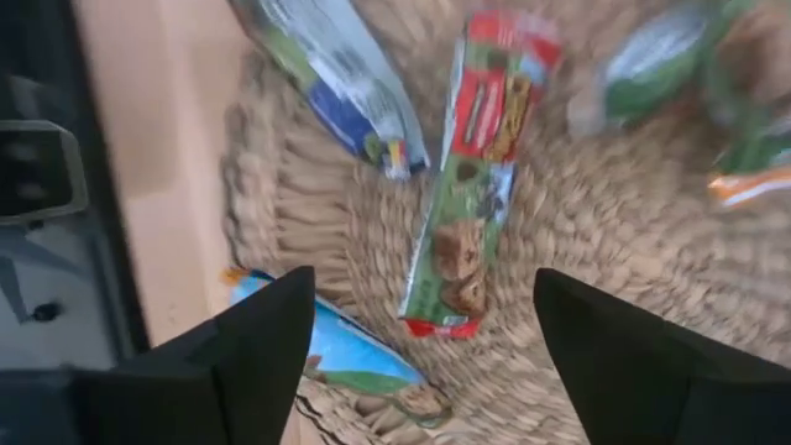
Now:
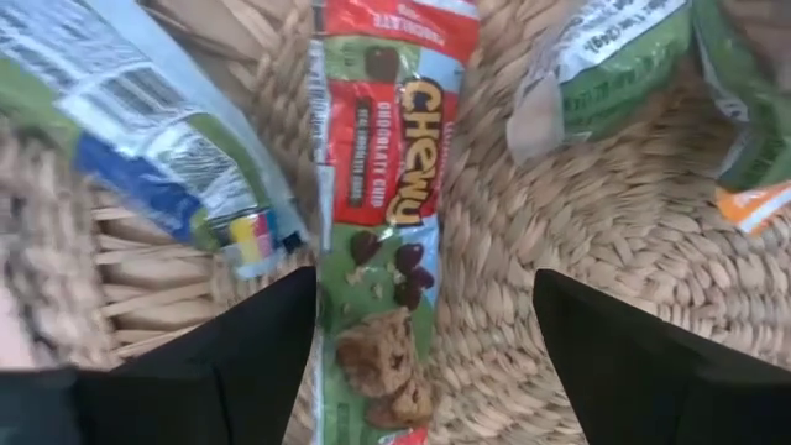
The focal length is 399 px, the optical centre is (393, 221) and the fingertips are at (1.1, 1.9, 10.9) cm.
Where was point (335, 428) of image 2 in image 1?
[418, 300]
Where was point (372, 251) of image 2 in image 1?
[470, 174]
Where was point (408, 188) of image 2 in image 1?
[499, 143]
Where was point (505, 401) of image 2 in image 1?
[535, 319]
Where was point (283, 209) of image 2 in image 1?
[417, 143]
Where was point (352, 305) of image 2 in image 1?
[450, 209]
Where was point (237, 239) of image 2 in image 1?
[391, 152]
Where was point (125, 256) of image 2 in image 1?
[297, 168]
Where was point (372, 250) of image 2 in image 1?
[470, 174]
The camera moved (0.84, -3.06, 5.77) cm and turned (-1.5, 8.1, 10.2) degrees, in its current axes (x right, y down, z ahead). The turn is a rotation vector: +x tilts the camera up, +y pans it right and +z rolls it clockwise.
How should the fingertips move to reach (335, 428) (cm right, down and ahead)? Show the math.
Same point in image 1: (418, 300)
Lens distortion: small
Corrected for the turn = (418, 300) rotated by (1.5, -8.1, -10.2) degrees = (374, 289)
Disparity in y = 289 - 428 = -139 px
Pixels from centre = 289 - 221 = 68 px
Depth = (focal length * move down - pixels from centre * move ahead) / disparity = (399 * (-3.06) - 68 * 5.77) / (-139) = (-1220.94 - 392.36) / (-139) = -1613.3 / (-139) = 11.6 cm
Right of the camera = (x - centre x) * depth / focal length = (335 - 393) * 11.6 / 399 = -1.7 cm
Down from the camera = (y - centre y) * depth / focal length = (428 - 221) * 11.6 / 399 = 6.0 cm
Offset = (right, down, depth) - fingertips = (-1.7, 6.0, 11.6) - (1.1, 1.9, 10.9) = (-2.8, 4.1, 0.7) cm
Between the fingers? no
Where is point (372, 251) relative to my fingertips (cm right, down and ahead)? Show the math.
Same point in image 1: (470, 174)
Lens distortion: small
Corrected for the turn = (470, 174) rotated by (1.5, -8.1, -10.2) degrees = (403, 156)
Disparity in y = 156 - 251 = -95 px
Pixels from centre = 156 - 221 = -65 px
Depth = (focal length * move down - pixels from centre * move ahead) / disparity = (399 * (-3.06) - (-65) * 5.77) / (-95) = (-1220.94 - (-375.05)) / (-95) = -845.89 / (-95) = 8.9 cm
Right of the camera = (x - centre x) * depth / focal length = (372 - 393) * 8.9 / 399 = -0.5 cm
Down from the camera = (y - centre y) * depth / focal length = (251 - 221) * 8.9 / 399 = 0.7 cm
Offset = (right, down, depth) - fingertips = (-0.5, 0.7, 8.9) - (1.1, 1.9, 10.9) = (-1.6, -1.2, -2.0) cm
Between the fingers? no
